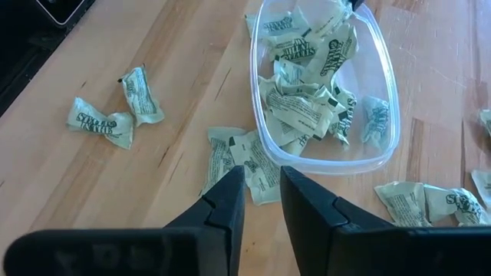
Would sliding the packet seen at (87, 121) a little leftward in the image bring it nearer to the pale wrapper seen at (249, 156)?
no
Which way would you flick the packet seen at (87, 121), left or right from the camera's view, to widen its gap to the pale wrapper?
left
